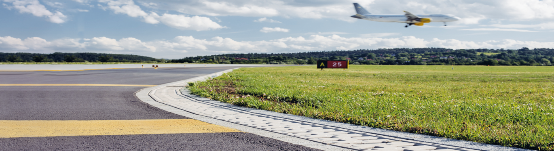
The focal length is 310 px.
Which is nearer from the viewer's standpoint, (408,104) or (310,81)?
(408,104)

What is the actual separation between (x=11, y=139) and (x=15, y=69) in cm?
3167

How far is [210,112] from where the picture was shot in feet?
19.3

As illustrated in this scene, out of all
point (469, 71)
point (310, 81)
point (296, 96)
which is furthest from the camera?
point (469, 71)

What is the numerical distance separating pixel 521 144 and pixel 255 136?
3.05 m

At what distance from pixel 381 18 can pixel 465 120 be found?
3992 cm

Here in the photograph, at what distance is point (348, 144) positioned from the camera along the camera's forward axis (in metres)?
3.60

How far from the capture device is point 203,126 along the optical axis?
4.61m

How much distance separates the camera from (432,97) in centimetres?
802

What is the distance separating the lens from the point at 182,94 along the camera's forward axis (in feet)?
29.3

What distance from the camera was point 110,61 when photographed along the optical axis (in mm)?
68375

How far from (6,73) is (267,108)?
24.1 meters

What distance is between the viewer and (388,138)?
12.8ft

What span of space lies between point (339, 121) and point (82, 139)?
3599 millimetres

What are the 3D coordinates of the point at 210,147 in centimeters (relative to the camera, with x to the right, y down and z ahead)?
(-76, 82, 352)

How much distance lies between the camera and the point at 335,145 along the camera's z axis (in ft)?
11.7

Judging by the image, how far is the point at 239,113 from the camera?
5.78 m

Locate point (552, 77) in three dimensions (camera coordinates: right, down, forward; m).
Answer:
(18.45, 0.12, 20.73)

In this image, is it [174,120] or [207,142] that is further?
[174,120]

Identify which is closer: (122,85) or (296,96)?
(296,96)

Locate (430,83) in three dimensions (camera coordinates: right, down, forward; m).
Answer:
(7.01, 0.36, 14.12)

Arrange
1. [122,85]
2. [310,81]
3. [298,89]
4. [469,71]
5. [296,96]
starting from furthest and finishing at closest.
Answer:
[469,71] → [310,81] → [122,85] → [298,89] → [296,96]

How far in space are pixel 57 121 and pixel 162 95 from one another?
3717mm
